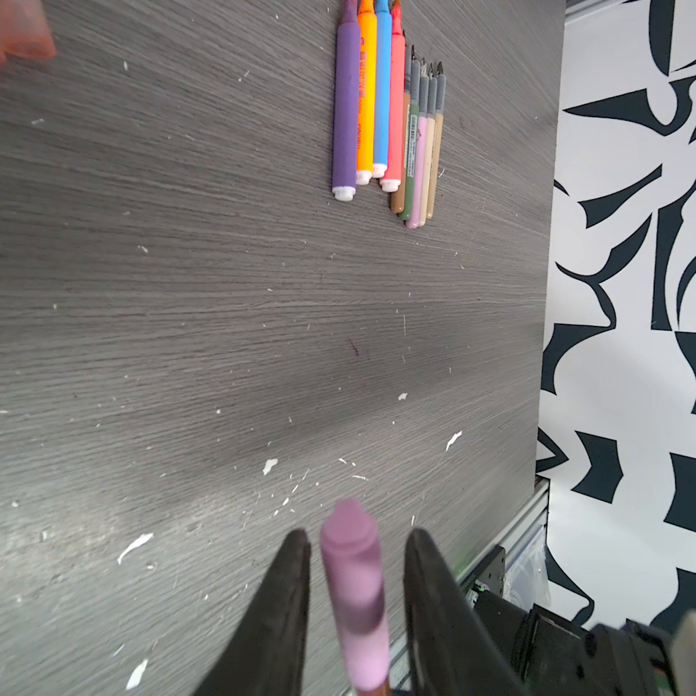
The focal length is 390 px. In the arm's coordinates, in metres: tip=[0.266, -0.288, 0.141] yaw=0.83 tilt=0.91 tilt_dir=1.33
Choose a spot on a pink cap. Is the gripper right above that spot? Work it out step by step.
Pink cap: at (350, 530)
Going straight down, the gripper lands at: (140, 437)
Gap right in the picture ≈ -0.008 m, after correcting for the viewing angle (in raw pixels, the point is right of the landing spot)
Gap up in the picture ≈ 0.013 m, after correcting for the viewing angle (in raw pixels, the point is below the landing spot)
Picture right, in the arm's axes = (cos(yaw), sin(yaw)) = (cos(0.83), sin(0.83)) = (0.675, 0.738)
Picture up, in the arm's axes = (-sin(yaw), cos(yaw)) = (-0.738, 0.675)
Move = gap right × picture right + gap up × picture up = -0.008 × (0.675, 0.738) + 0.013 × (-0.738, 0.675) = (-0.015, 0.003) m
New position = tip + move = (0.266, -0.288) + (-0.015, 0.003) = (0.251, -0.285) m
Distance to move = √((-0.015)² + 0.003²) = 0.015 m
Lined up (within 0.02 m)? 0.015 < 0.02, so yes
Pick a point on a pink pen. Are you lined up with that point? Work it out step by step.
Pink pen: at (423, 85)
Going straight down, the gripper lands at: (140, 437)
Gap right in the picture ≈ 0.212 m
Gap up in the picture ≈ 0.217 m
Picture right, in the arm's axes = (cos(yaw), sin(yaw)) = (cos(0.83), sin(0.83)) = (0.675, 0.738)
Picture up, in the arm's axes = (-sin(yaw), cos(yaw)) = (-0.738, 0.675)
Move = gap right × picture right + gap up × picture up = 0.212 × (0.675, 0.738) + 0.217 × (-0.738, 0.675) = (-0.017, 0.303) m
New position = tip + move = (0.266, -0.288) + (-0.017, 0.303) = (0.249, 0.015) m
Distance to move = √((-0.017)² + 0.303²) = 0.303 m
Lined up (within 0.02 m)? 0.303 ≥ 0.02, so no
